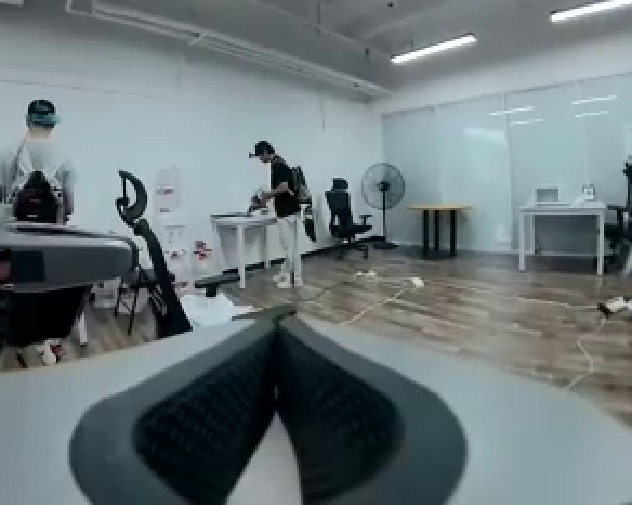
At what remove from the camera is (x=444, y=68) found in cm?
459.7

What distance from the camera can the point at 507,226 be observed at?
14.607 feet

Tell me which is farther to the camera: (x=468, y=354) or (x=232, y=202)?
(x=232, y=202)

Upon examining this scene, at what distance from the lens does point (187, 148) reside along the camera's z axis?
3322 mm

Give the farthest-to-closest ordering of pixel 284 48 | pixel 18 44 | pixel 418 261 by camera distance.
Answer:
pixel 418 261 → pixel 284 48 → pixel 18 44

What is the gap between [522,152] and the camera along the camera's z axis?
411.2cm

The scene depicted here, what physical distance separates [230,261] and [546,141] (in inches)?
174.97

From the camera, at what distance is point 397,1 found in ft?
12.065

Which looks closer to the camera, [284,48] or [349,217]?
[284,48]

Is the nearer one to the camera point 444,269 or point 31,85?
point 31,85

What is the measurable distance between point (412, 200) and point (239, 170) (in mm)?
3013

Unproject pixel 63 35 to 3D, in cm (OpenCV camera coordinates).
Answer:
(-246.1, -196.1, 214.0)

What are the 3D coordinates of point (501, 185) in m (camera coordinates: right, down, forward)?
(2.684, -0.847, 4.406)

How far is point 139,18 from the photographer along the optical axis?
2200 millimetres

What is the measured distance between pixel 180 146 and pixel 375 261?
3028 mm

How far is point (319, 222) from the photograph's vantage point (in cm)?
495.9

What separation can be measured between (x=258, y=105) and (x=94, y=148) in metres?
2.157

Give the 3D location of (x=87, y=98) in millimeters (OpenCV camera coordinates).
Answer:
(-2228, -1385, 2472)

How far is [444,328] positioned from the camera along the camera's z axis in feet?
8.467

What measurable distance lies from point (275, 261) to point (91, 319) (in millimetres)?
2480

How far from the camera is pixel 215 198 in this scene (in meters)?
3.663

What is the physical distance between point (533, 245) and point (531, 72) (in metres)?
2.405

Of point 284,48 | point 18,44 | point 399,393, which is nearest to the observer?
point 399,393
